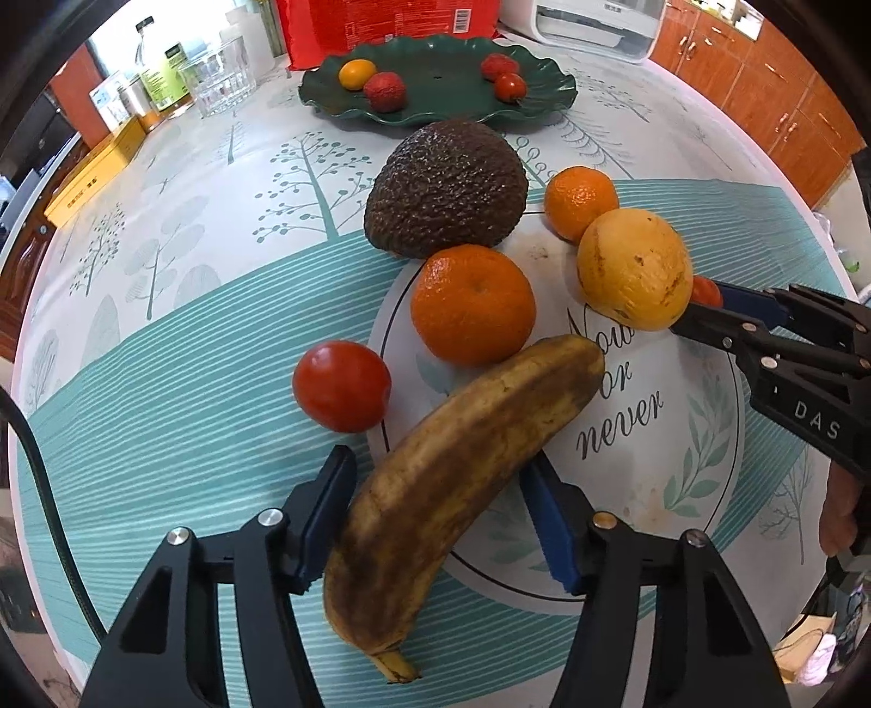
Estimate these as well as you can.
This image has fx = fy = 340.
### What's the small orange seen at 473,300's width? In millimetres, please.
43 millimetres.

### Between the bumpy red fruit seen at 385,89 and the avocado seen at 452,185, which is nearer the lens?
The avocado.

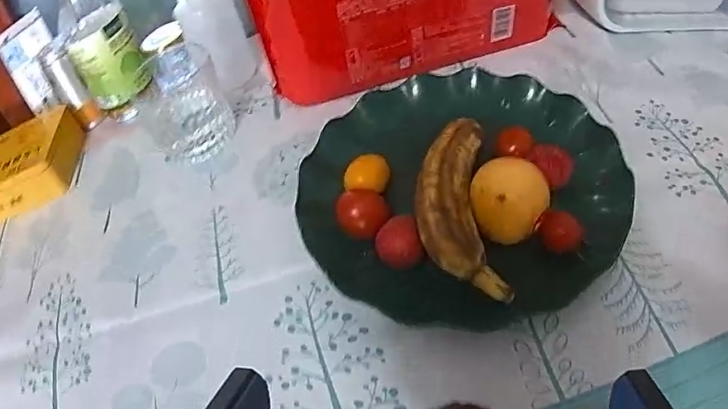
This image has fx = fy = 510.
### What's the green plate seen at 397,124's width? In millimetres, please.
239 millimetres.

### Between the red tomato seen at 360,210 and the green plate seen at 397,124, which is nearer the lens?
The red tomato.

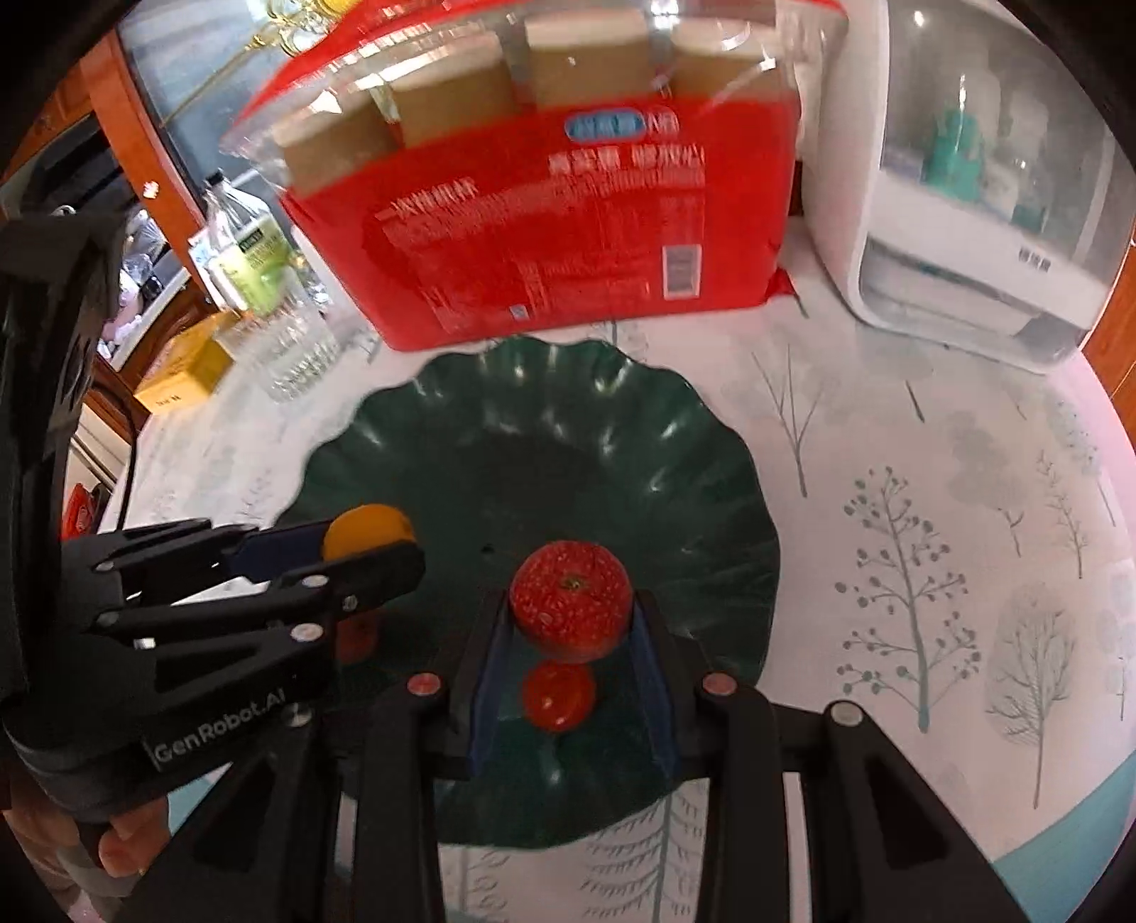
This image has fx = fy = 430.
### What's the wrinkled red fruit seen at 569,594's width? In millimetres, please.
33 millimetres.

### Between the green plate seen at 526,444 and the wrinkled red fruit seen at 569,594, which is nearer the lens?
The wrinkled red fruit.

